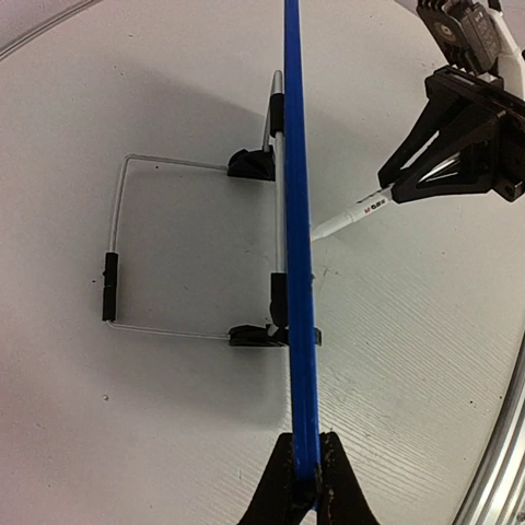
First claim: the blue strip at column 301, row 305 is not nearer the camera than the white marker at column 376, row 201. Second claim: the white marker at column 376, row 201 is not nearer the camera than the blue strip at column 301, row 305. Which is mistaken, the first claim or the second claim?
the first claim
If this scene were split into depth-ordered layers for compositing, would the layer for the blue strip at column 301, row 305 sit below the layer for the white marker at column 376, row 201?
no
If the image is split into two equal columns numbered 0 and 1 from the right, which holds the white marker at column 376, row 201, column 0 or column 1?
column 0
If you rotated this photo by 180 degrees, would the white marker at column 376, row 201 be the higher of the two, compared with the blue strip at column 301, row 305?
no
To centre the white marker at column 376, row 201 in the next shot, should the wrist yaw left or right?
right
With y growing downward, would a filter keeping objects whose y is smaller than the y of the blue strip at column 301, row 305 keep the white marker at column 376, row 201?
yes
